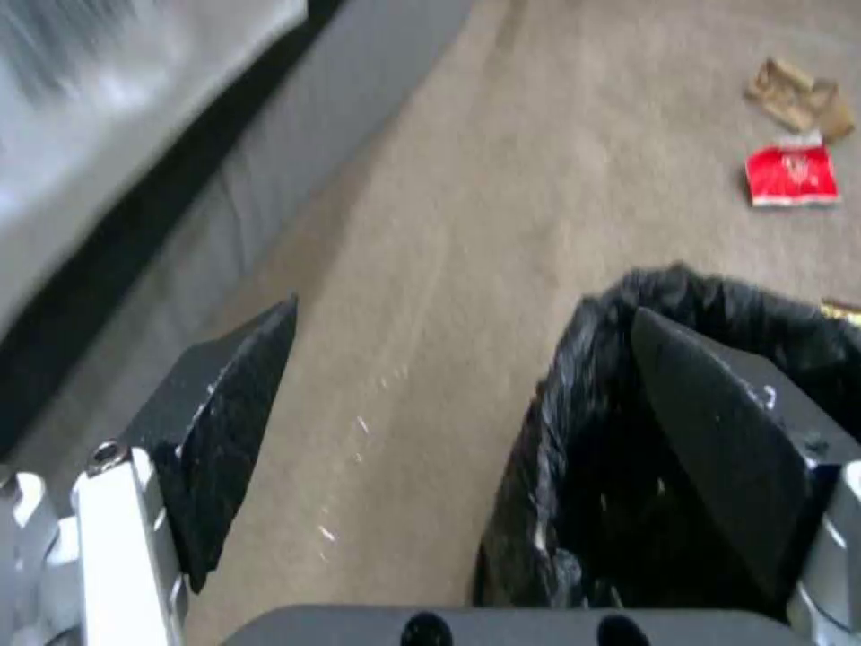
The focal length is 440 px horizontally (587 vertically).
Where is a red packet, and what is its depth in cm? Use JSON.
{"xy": [787, 173], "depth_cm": 73.9}
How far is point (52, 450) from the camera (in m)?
0.367
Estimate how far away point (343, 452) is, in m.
0.477
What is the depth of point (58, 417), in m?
0.361
